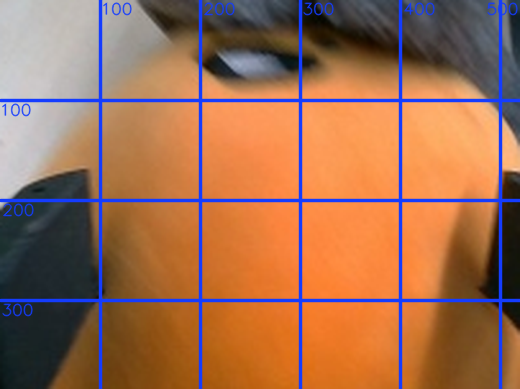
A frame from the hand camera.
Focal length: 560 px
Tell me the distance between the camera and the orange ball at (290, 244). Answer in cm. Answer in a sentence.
The depth is 9.4cm.
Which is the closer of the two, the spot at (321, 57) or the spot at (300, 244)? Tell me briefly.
Closer: the spot at (300, 244)
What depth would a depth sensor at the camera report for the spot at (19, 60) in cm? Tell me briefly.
Around 22.9cm.
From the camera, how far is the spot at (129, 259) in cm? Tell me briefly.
Estimated at 9.1cm.
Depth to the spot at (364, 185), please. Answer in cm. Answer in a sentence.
The depth is 10.6cm.
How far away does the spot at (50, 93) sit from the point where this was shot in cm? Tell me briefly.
Around 22.3cm.
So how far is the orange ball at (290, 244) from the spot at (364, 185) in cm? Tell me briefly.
Around 2.2cm, point to point.
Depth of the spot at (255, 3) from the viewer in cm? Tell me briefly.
Maybe 12.2cm.
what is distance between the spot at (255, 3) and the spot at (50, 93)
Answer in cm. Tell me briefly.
Close to 13.1cm.
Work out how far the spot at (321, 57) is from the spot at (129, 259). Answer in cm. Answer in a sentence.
It comes to 6.1cm.
